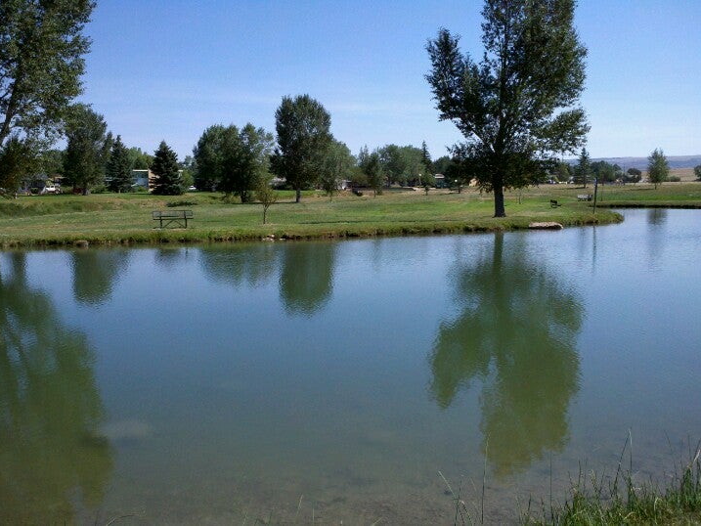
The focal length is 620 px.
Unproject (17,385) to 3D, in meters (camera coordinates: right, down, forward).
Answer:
(-5.04, 1.85, 9.39)

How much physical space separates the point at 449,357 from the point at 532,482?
4.46m

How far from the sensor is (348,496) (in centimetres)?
583

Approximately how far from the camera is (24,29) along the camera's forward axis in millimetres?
24005

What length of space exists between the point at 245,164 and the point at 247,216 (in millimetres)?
20855

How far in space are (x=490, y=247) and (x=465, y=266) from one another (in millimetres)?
5590

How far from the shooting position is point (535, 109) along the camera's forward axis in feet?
113

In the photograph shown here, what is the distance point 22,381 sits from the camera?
9567 mm

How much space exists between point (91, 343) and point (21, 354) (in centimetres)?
118

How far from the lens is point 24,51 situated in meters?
24.1

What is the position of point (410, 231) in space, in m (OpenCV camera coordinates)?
(3.03, -1.62, 31.55)

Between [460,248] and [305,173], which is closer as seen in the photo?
[460,248]

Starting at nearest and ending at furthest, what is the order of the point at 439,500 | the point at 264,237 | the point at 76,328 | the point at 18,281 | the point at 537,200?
1. the point at 439,500
2. the point at 76,328
3. the point at 18,281
4. the point at 264,237
5. the point at 537,200

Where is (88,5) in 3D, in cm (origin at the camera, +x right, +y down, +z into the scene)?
(-1082, -1064, 2565)

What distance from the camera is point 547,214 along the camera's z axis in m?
38.7

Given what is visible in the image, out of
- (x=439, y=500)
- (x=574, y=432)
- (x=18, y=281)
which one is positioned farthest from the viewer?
(x=18, y=281)

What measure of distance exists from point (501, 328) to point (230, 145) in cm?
5219

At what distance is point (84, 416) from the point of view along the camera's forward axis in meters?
8.04

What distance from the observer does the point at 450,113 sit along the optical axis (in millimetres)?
36191

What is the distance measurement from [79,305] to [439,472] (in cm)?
1190

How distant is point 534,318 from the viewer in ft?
43.9

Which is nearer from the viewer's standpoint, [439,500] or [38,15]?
[439,500]

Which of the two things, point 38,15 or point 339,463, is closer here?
point 339,463
